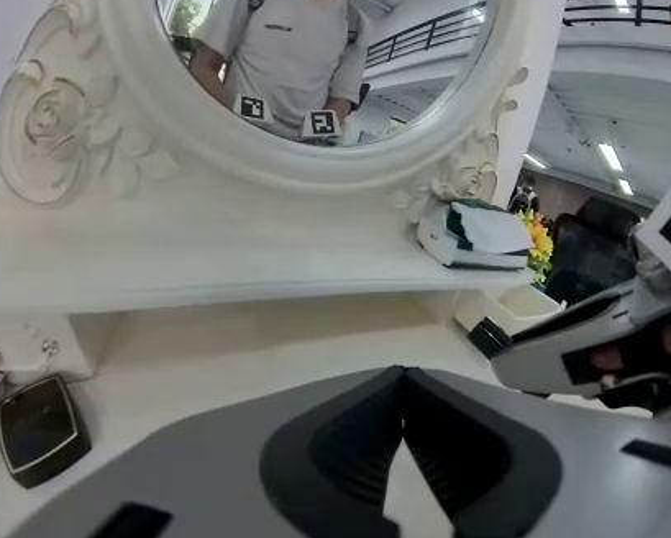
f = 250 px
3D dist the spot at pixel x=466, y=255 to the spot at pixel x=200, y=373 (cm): 29.4
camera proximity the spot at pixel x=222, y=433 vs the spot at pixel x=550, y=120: spot at pixel x=222, y=433
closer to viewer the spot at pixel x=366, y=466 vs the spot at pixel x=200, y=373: spot at pixel x=366, y=466
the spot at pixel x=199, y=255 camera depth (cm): 20.7
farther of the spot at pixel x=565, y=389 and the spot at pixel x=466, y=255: spot at pixel x=466, y=255
